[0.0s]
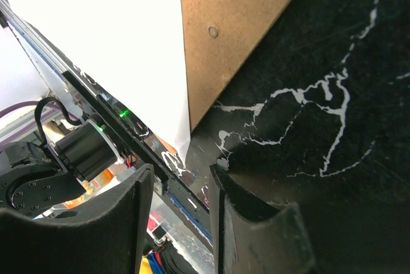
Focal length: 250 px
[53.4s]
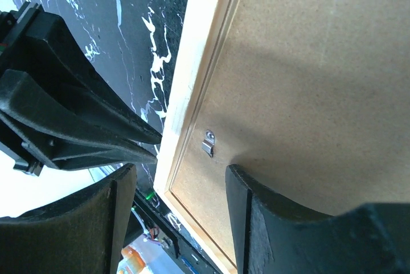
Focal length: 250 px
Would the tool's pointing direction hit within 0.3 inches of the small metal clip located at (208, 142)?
no
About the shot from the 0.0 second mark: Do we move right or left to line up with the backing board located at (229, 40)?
Relative to the end effector, the backing board located at (229, 40) falls on the right.
